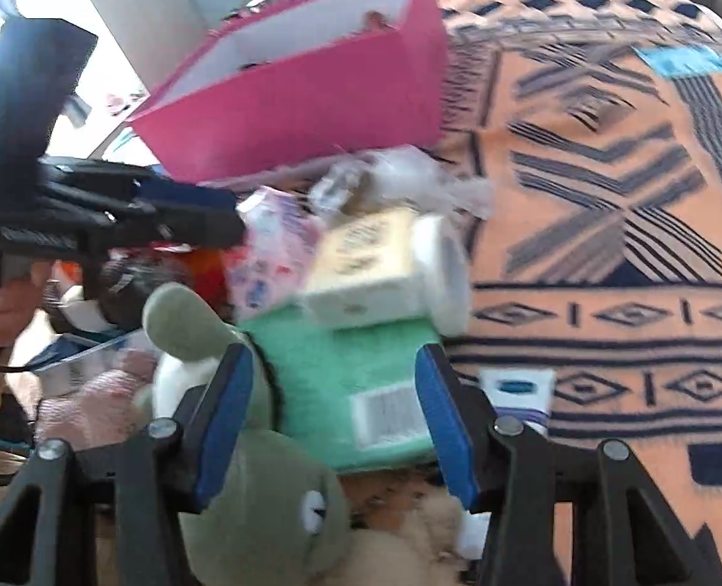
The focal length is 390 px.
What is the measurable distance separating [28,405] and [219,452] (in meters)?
0.387

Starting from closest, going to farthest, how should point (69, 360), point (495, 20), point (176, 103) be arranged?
1. point (69, 360)
2. point (176, 103)
3. point (495, 20)

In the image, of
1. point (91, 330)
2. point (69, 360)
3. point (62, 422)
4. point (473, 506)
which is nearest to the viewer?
point (473, 506)

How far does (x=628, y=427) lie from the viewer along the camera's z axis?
0.138m

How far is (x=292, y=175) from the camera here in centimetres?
31.3

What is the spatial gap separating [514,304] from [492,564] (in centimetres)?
16.4

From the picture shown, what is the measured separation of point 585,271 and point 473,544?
15.2 cm

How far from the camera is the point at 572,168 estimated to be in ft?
0.744

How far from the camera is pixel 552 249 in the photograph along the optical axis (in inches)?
8.04

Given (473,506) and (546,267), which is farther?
(546,267)

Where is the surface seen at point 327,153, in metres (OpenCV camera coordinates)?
(-0.026, -0.114, 0.300)

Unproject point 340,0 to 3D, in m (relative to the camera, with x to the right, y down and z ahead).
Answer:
(-0.018, -0.352, 0.368)

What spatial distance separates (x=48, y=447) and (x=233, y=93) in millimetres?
280

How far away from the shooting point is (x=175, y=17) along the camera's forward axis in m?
2.056

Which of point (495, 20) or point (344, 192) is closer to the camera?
point (344, 192)

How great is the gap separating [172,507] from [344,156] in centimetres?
28.1

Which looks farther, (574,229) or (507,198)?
(507,198)

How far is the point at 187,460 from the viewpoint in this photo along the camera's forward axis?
71mm

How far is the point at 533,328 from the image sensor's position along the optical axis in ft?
0.602

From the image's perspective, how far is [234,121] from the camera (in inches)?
11.33

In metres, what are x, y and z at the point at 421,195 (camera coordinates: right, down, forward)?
(0.036, -0.057, 0.222)

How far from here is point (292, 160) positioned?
31.6 cm

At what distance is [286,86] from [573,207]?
0.215 m
